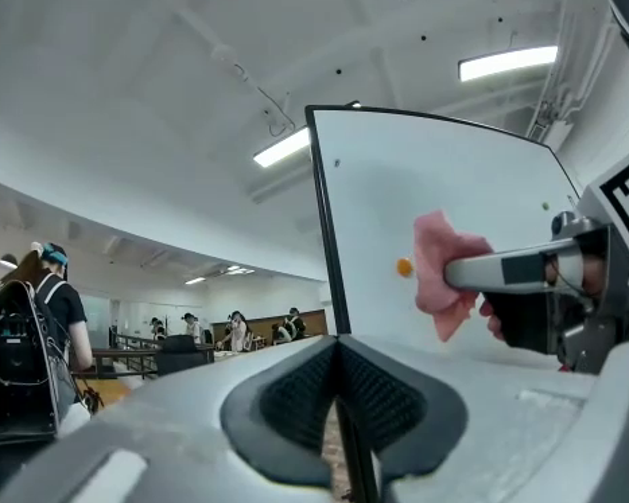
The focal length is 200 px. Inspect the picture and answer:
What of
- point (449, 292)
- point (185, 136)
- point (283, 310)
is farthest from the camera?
point (283, 310)

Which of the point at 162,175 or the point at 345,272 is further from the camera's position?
the point at 162,175

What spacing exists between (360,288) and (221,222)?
9.234ft

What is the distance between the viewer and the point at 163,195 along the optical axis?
2.04m

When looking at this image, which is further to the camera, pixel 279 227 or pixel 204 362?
pixel 279 227

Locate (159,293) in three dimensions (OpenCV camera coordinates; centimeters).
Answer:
(-408.6, 117.7, 474.1)

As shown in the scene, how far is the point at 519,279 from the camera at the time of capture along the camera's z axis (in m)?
0.09

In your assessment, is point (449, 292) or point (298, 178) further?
point (298, 178)

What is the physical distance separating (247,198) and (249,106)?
1510 mm

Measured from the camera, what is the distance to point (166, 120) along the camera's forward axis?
1947 millimetres

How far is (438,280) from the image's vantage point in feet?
0.48

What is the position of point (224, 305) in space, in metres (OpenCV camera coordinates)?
(-2.326, 1.424, 5.047)

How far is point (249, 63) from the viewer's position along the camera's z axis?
1.58 metres

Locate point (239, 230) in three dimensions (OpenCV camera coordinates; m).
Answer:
(-1.138, -0.302, 2.985)

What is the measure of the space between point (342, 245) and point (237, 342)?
357.5 cm

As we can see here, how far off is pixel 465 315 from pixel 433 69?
2.94 m

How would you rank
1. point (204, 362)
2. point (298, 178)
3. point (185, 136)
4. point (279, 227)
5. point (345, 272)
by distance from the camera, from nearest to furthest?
point (345, 272), point (204, 362), point (185, 136), point (298, 178), point (279, 227)

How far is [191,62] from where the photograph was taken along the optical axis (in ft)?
4.70

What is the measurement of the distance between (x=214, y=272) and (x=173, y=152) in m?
3.46

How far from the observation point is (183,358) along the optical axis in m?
1.68

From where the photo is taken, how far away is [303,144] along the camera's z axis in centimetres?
173.5

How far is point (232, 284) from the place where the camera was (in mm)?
5172

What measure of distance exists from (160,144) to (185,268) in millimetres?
3925
